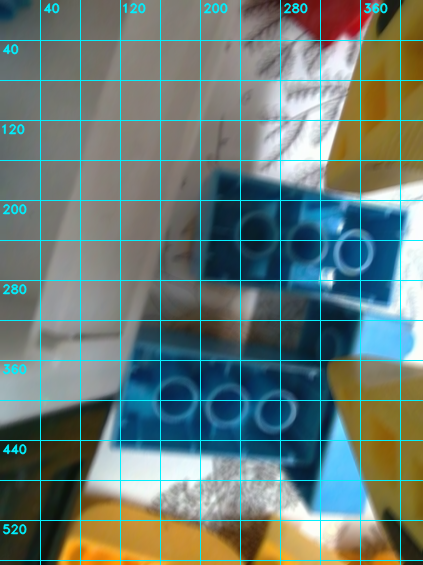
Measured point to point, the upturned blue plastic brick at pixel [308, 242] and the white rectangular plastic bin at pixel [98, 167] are 7 cm apart.
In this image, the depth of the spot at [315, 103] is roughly 12 cm.
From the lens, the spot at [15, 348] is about 7 cm away.
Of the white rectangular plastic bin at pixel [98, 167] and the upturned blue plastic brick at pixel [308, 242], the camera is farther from the upturned blue plastic brick.
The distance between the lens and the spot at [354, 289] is 11 cm.
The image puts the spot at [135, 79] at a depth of 7 cm.
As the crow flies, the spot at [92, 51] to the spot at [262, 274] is 9 cm.
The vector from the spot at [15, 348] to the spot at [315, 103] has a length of 12 cm.
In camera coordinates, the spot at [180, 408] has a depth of 10 cm.
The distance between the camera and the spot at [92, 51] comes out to 10 cm.
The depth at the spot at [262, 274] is 11 cm.
